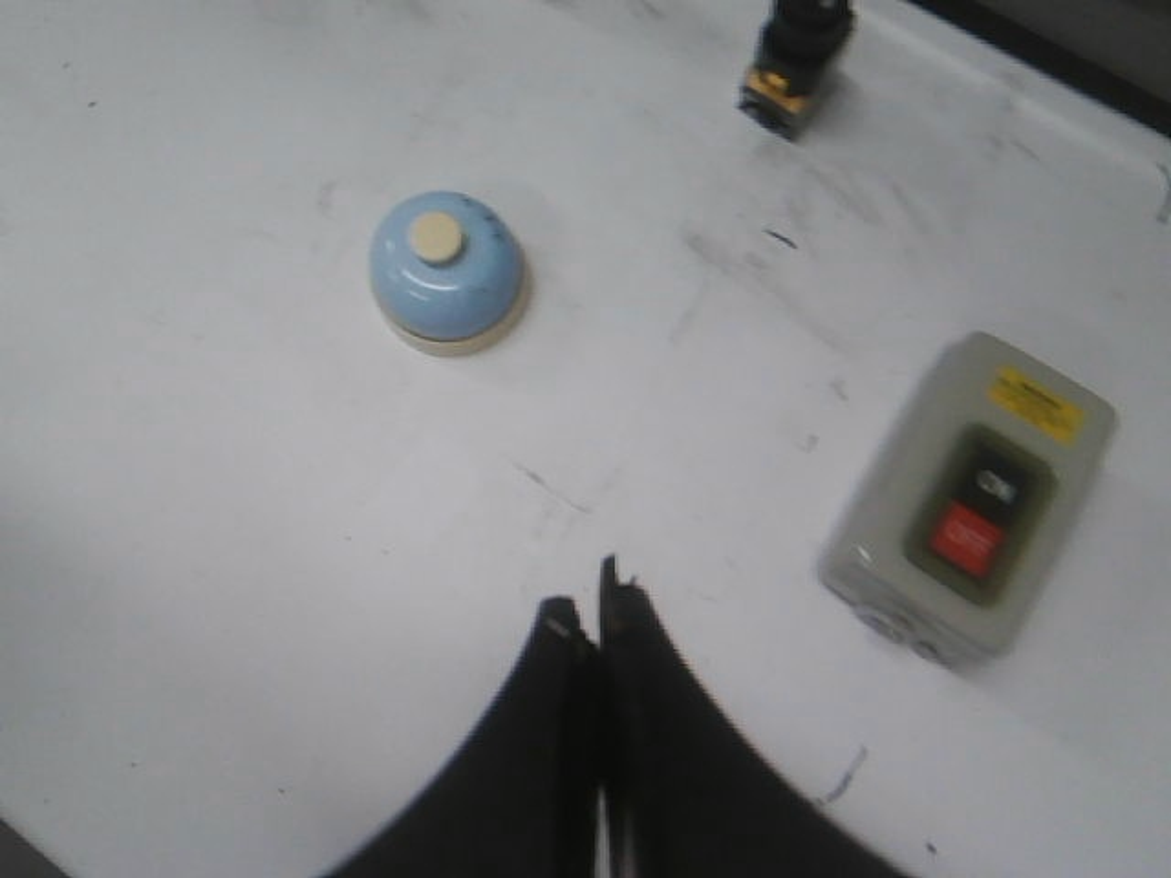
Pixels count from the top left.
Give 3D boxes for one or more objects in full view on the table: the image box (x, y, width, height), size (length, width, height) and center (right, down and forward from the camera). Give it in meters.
gray switch box: [820, 333, 296, 331]; [0.098, 0.059, 0.053]; [0.127, 0.022, 0.318] m
blue round knob: [370, 192, 157, 163]; [0.056, 0.051, 0.043]; [-0.052, -0.062, 0.343] m

